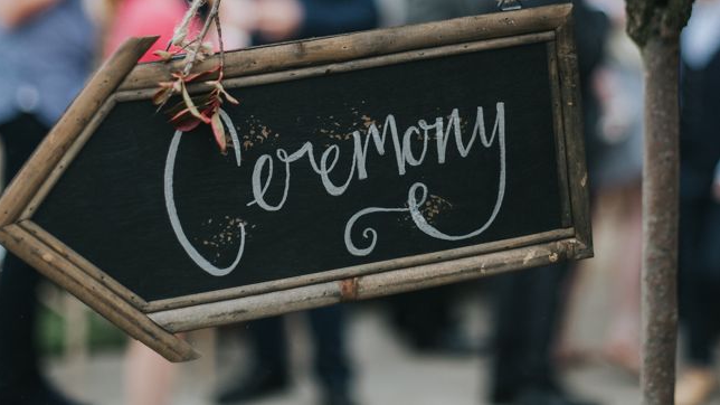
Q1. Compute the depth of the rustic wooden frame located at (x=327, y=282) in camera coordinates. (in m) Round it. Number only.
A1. 1.17

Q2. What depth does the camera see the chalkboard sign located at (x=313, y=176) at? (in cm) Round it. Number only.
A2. 117

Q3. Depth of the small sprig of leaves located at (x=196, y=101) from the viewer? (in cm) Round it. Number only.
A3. 113

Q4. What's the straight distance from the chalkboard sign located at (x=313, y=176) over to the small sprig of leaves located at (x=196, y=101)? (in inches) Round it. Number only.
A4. 4

